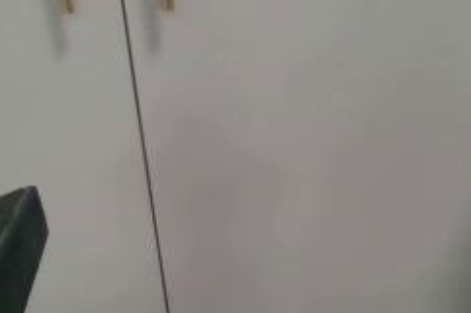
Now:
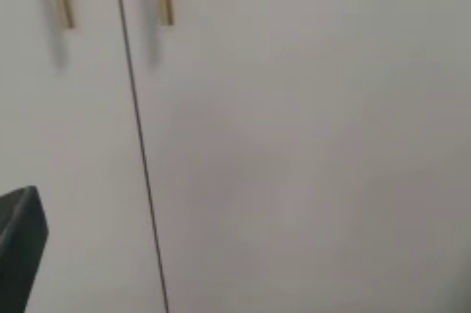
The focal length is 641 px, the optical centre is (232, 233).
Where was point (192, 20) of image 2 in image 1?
[193, 6]
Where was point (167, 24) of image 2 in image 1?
[167, 9]
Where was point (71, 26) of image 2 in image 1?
[70, 11]
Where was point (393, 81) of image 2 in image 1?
[395, 70]
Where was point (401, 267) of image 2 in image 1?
[403, 261]
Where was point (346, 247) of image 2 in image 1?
[347, 241]
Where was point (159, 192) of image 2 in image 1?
[159, 184]
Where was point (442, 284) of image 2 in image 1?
[444, 279]
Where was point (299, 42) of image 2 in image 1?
[300, 30]
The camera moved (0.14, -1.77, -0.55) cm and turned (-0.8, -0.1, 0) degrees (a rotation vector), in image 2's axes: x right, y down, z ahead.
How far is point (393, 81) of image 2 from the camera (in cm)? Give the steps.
Match in image 1: (395, 70)
Lens distortion: small
Corrected for the turn = (395, 70) rotated by (0.8, 0.1, 0) degrees = (397, 60)
Parallax in y = 60 - 81 = -21 px
Pixels from centre = 60 - 233 = -173 px
Depth = (focal length * move down - pixels from centre * move ahead) / parallax = (641 * (-1.77) - (-173) * (-0.55)) / (-21) = (-1134.57 - 95.15) / (-21) = -1229.72 / (-21) = 58.6 cm
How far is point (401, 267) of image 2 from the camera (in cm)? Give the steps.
Match in image 1: (403, 261)
Lens distortion: small
Corrected for the turn = (403, 261) rotated by (0.8, 0.1, 0) degrees = (404, 252)
Parallax in y = 252 - 267 = -15 px
Pixels from centre = 252 - 233 = 19 px
Depth = (focal length * move down - pixels from centre * move ahead) / parallax = (641 * (-1.77) - 19 * (-0.55)) / (-15) = (-1134.57 - (-10.45)) / (-15) = -1124.12 / (-15) = 74.9 cm
